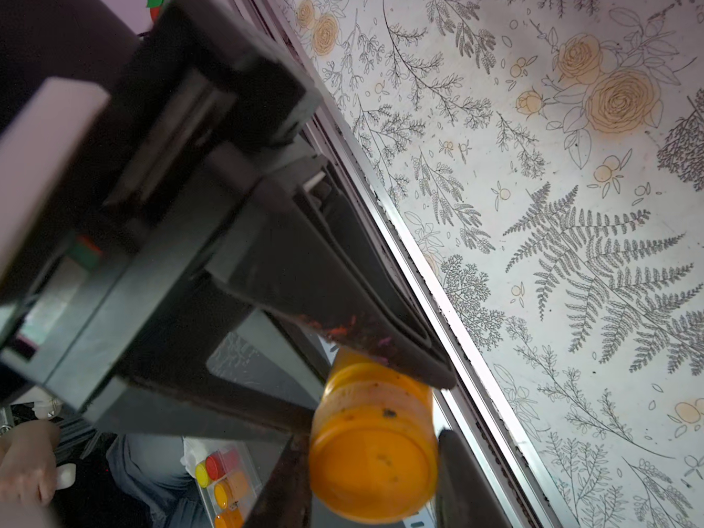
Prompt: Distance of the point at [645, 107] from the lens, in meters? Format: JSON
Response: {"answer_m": 0.215}

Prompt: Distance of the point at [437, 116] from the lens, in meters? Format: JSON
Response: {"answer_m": 0.308}

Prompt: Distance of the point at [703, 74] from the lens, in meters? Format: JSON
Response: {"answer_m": 0.196}

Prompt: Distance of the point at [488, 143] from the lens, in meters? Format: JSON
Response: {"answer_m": 0.281}

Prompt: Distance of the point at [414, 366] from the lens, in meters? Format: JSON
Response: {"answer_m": 0.092}

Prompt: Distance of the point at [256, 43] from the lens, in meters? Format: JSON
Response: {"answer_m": 0.054}

